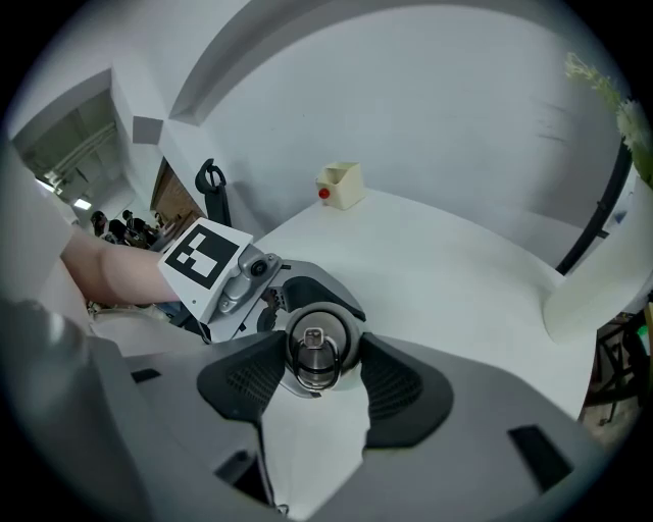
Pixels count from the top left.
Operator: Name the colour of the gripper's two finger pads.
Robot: Black
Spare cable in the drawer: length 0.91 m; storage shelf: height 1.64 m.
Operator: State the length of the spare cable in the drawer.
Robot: 0.91 m
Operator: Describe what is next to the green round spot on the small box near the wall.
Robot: The round spot on the box is red, not green, and the box sits on a white tabletop by the wall.
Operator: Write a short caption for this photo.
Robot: Gripper working over a white table
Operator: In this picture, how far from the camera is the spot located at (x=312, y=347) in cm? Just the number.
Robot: 8.2
